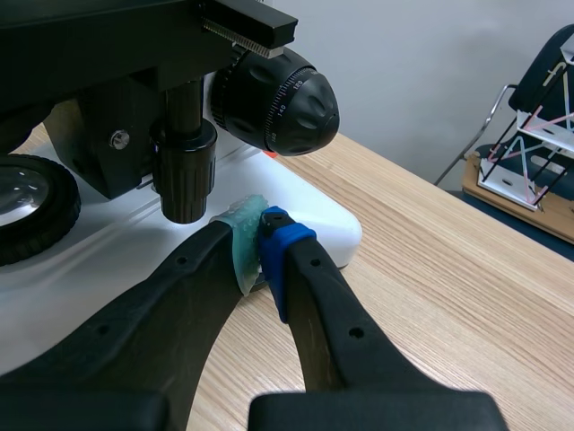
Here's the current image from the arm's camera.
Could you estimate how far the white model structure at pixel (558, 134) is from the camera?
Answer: Approximately 84.9 centimeters
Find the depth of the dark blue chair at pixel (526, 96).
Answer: Approximately 88.5 centimeters
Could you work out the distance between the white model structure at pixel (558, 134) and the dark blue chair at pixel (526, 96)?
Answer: Approximately 12.4 centimeters
